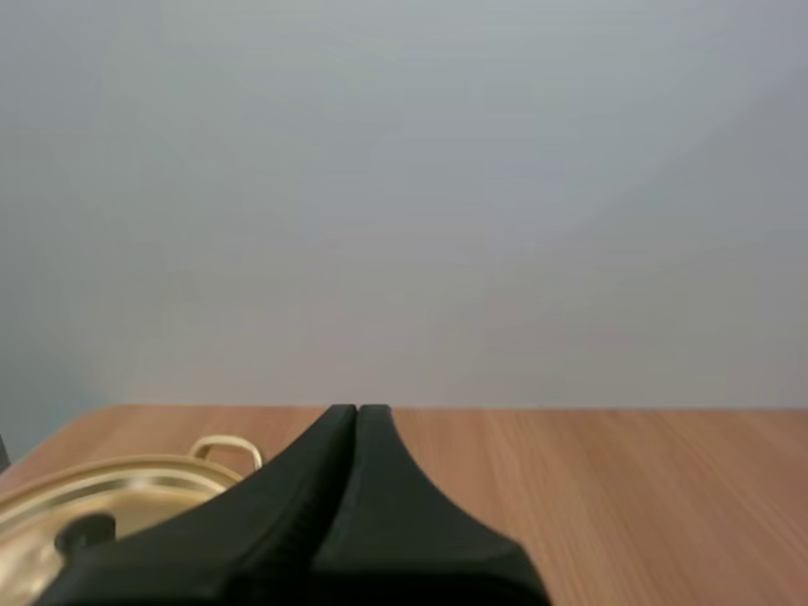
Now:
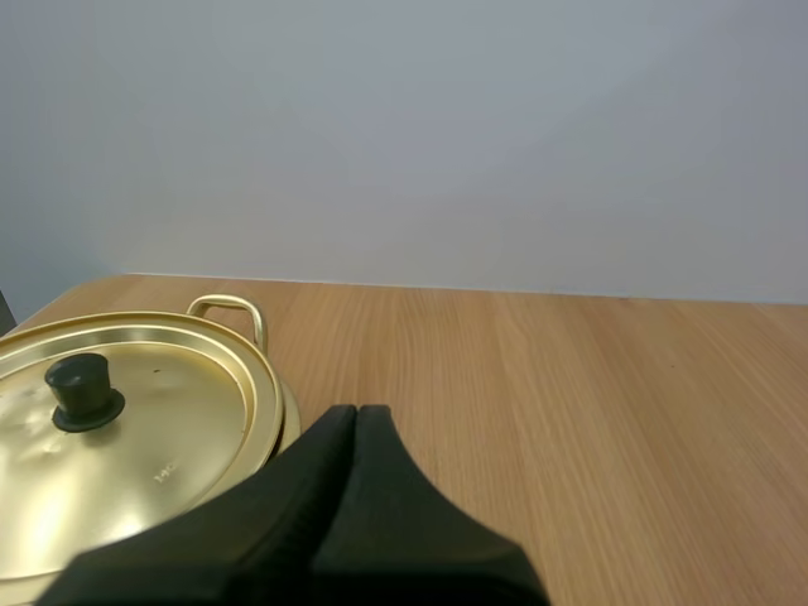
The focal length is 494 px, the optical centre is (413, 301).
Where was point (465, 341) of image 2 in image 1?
[459, 463]
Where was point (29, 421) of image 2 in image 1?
[33, 588]
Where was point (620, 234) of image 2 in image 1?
[600, 348]
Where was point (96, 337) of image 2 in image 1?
[99, 486]
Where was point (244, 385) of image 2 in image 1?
hidden
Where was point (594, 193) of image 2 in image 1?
[571, 312]
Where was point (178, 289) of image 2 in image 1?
[175, 419]
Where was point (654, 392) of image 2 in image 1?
[648, 509]
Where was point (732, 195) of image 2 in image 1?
[699, 308]
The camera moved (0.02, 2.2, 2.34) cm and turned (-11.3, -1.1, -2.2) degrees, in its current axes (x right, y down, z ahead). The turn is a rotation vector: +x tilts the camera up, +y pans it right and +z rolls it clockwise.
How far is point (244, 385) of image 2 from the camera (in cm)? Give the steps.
In image 1: hidden, so can't triangulate
Depth by eye ≈ 23.8 cm
